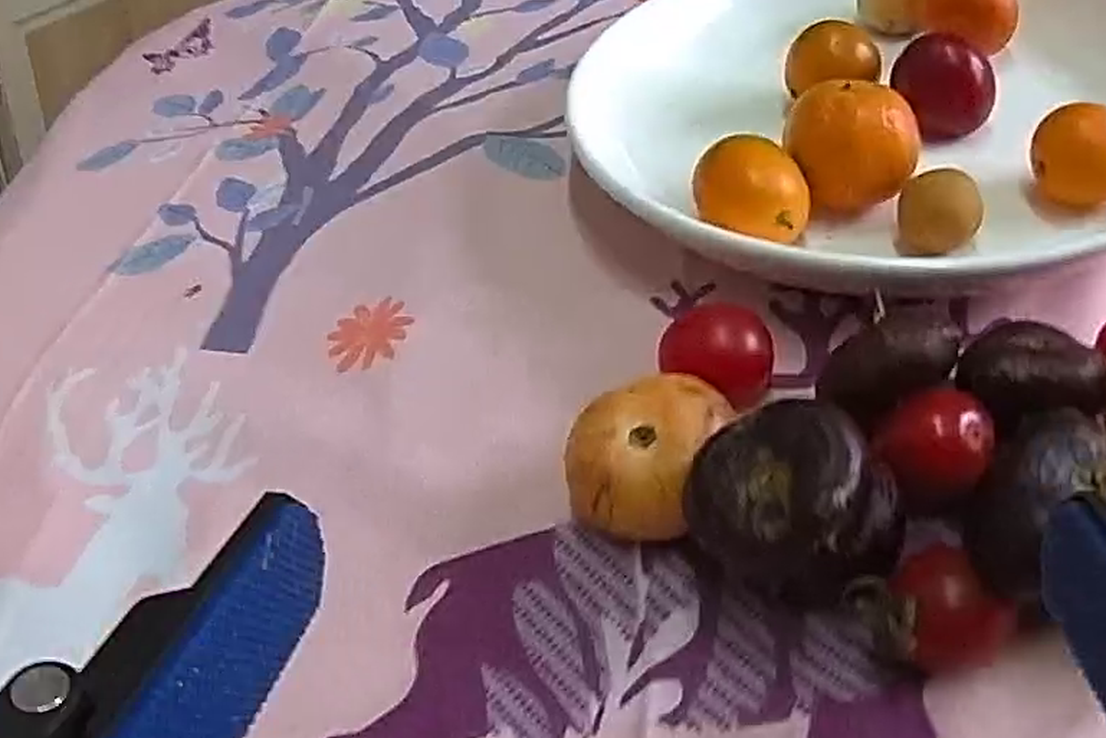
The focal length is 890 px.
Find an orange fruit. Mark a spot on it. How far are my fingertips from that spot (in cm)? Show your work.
Where the fingertips would meet: pixel (678, 487), depth ≈ 13.1 cm
Orange fruit: pixel (856, 144), depth ≈ 28.0 cm
Ahead = object depth - fingertip depth = 28.0 - 13.1 = 14.9 cm
Right of the fingertips ≈ 5.7 cm
Down from the fingertips ≈ -7.1 cm
Distance = √(ahead² + right² + down²) = √(14.9² + 5.7² + (-7.1)²) = 17.5 cm
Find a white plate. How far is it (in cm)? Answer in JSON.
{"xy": [689, 72], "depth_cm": 38.4}
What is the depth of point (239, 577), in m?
0.087
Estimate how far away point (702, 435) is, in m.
0.208
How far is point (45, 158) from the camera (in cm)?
45.0
